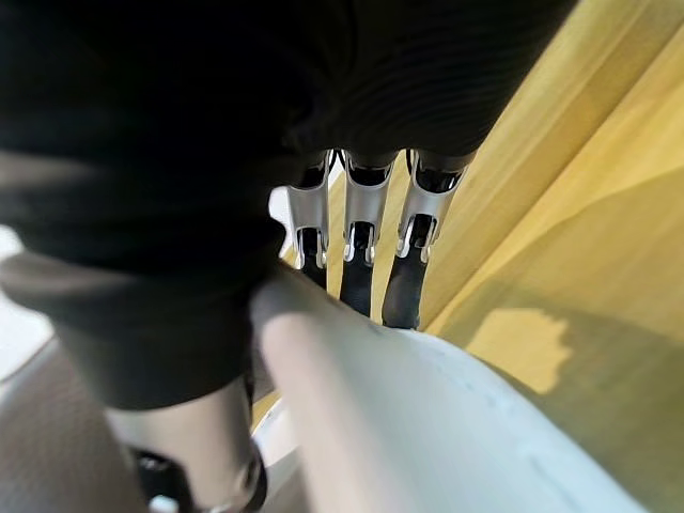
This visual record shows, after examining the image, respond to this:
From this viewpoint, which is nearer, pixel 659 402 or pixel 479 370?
pixel 659 402

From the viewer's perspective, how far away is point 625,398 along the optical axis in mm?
81

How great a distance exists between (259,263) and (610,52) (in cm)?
15.7

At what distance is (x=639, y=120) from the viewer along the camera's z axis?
11.1cm

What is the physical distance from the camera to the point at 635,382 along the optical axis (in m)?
0.088

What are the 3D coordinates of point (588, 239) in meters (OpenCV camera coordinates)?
(0.086, -0.010, 0.110)

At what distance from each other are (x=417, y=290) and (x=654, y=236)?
0.241ft

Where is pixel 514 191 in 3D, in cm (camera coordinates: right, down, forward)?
(8.0, -3.4, 14.3)

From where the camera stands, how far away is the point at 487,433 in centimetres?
6.6

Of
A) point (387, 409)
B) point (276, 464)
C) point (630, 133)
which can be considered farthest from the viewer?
point (630, 133)

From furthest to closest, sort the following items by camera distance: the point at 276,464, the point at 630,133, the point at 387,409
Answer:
the point at 630,133, the point at 276,464, the point at 387,409

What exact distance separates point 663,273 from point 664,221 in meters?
0.016

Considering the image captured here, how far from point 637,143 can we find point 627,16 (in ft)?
0.175

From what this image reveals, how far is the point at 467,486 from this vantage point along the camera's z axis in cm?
5.1

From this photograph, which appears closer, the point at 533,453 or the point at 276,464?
the point at 533,453

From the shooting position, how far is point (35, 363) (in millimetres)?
70

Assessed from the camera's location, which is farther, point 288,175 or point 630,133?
point 630,133

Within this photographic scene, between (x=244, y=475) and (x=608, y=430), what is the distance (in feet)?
0.252

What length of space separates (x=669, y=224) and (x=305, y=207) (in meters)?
0.114

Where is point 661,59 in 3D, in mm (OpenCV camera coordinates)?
(116, -75, 110)

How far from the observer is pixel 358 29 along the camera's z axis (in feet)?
0.156

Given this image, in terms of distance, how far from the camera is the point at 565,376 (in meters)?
0.101

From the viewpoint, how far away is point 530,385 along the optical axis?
0.354 feet
